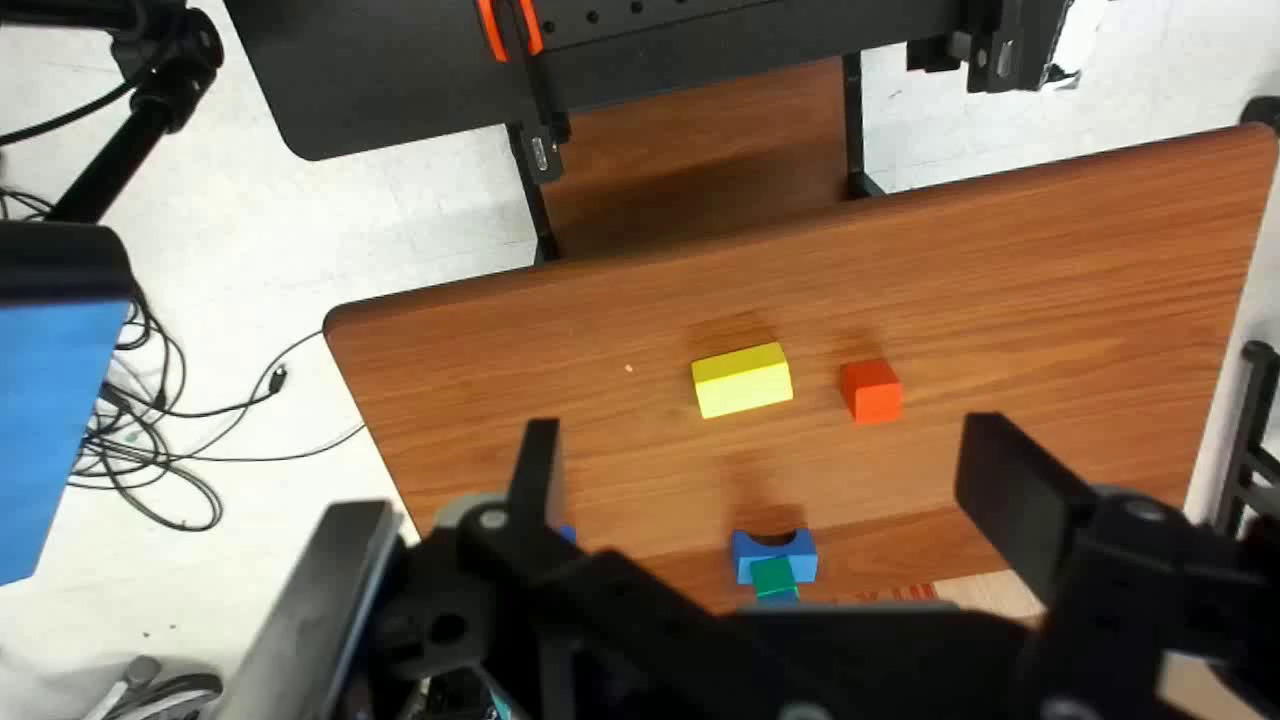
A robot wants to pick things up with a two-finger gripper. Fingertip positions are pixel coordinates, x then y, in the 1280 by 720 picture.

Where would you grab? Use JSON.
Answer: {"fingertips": [[829, 390], [905, 377]]}

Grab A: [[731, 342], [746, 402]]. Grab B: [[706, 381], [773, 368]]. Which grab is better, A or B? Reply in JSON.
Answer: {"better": "A", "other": "too_narrow"}

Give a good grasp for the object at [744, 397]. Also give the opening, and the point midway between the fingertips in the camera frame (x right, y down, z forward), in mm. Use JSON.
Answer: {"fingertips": [[684, 387], [795, 362]], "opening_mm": 77, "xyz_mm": [67, 9, 496]}

